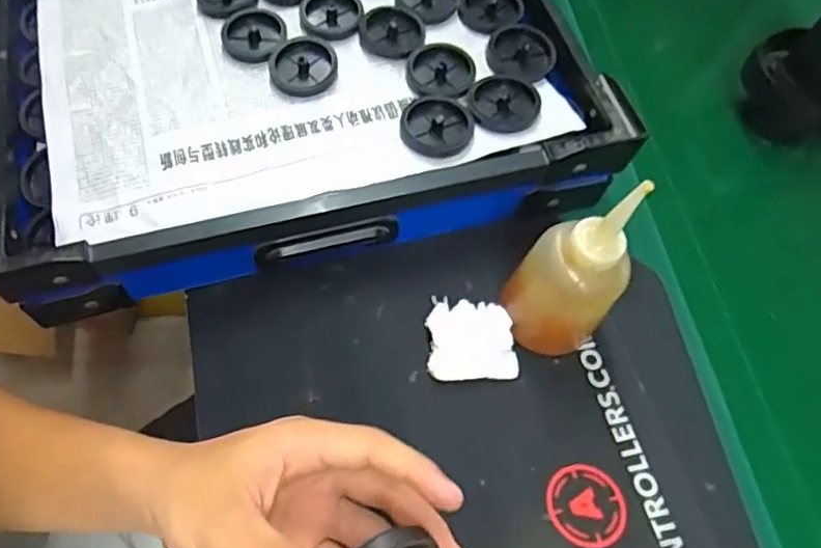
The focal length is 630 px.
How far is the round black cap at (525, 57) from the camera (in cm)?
51.4
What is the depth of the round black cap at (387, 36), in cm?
52.6
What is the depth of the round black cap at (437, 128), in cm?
47.2
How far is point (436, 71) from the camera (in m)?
0.493
